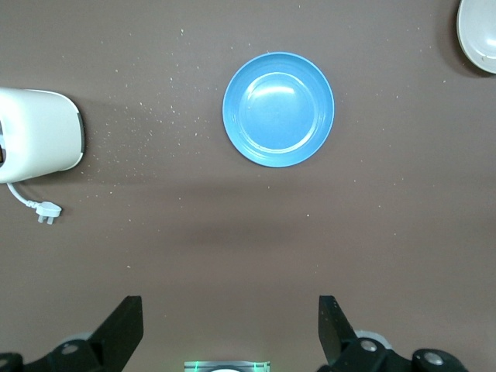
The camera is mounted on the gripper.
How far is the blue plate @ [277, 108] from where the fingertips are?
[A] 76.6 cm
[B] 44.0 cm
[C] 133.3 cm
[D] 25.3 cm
B
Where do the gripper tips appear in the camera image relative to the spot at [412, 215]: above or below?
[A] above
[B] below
B
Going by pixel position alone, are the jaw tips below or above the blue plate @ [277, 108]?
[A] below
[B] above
A
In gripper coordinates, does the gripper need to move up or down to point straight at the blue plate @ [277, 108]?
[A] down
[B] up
B
